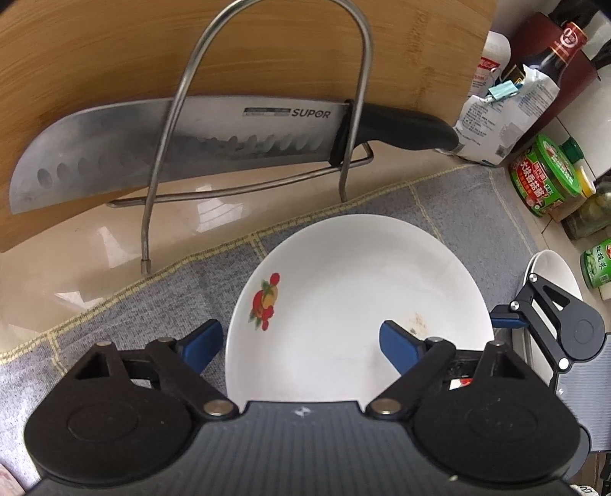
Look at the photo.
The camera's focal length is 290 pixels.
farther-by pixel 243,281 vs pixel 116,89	9.5 cm.
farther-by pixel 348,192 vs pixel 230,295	4.5 cm.
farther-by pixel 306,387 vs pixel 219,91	5.3 cm.
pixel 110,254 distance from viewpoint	15.3 cm.
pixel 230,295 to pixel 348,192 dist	11.5 cm.
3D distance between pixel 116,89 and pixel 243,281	12.8 cm.
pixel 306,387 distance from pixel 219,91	16.1 cm.
